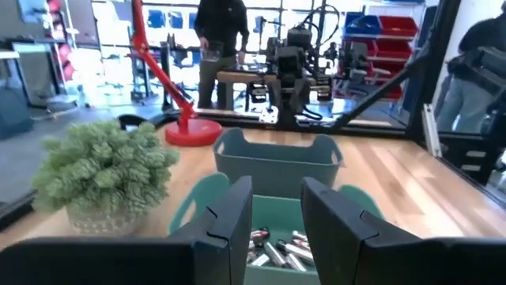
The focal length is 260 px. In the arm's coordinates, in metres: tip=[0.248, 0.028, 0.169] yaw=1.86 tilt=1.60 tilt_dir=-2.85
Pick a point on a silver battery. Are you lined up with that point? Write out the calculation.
Silver battery: at (292, 260)
Spot straight below the gripper: below the picture
Offset right in the picture ≈ 0.033 m
Offset up in the picture ≈ 0.128 m
Picture right, in the arm's axes = (cos(yaw), sin(yaw)) = (cos(1.86), sin(1.86)) = (-0.285, 0.958)
Picture up, in the arm's axes = (-sin(yaw), cos(yaw)) = (-0.958, -0.285)
Move = offset right * picture right + offset up * picture up = 0.033 * (-0.285, 0.958) + 0.128 * (-0.958, -0.285) = (-0.132, -0.005) m
New position = tip + move = (0.248, 0.028) + (-0.132, -0.005) = (0.116, 0.023) m
Distance to move = sqrt((-0.132)^2 + (-0.005)^2) = 0.132 m
Lined up (within 0.02 m)? 0.132 >= 0.02, so no
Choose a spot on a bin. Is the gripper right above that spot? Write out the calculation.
Bin: at (277, 165)
Spot straight below the gripper: below the picture
Offset right in the picture ≈ 0.022 m
Offset up in the picture ≈ 0.256 m
Picture right, in the arm's axes = (cos(yaw), sin(yaw)) = (cos(1.86), sin(1.86)) = (-0.285, 0.958)
Picture up, in the arm's axes = (-sin(yaw), cos(yaw)) = (-0.958, -0.285)
Move = offset right * picture right + offset up * picture up = 0.022 * (-0.285, 0.958) + 0.256 * (-0.958, -0.285) = (-0.252, -0.052) m
New position = tip + move = (0.248, 0.028) + (-0.252, -0.052) = (-0.004, -0.024) m
Distance to move = sqrt((-0.252)^2 + (-0.052)^2) = 0.257 m
Lined up (within 0.02 m)? 0.257 >= 0.02, so no
